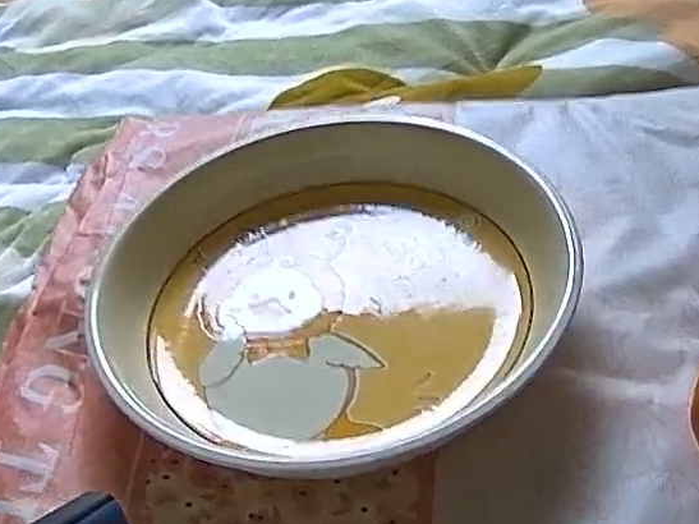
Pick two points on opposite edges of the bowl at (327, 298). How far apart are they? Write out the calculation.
Physical size ≈ 19.4 cm
Edge pixels: (92, 361), (577, 234)
Apparent size = √((577 − 92)² + (361 − 234)²) = 501 px
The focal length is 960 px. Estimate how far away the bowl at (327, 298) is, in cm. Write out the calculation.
Depth = focal length × physical size / apparent size = 960 × 19.4 / 501 = 37.2 cm
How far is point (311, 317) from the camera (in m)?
0.391
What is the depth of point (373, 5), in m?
0.968
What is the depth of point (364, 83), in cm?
87.0
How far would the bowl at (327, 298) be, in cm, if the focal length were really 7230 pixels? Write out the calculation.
Depth = focal length × physical size / apparent size = 7230 × 19.4 / 501 = 280.0 cm
